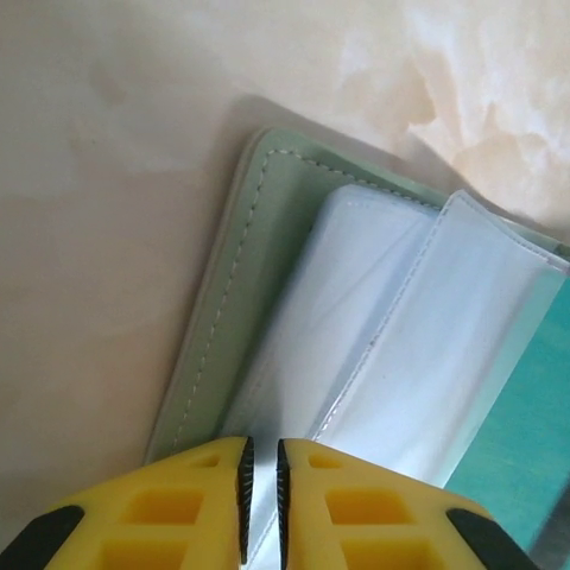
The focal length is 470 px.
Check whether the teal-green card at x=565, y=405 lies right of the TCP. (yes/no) Yes
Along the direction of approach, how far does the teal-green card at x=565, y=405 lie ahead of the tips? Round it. 3 cm
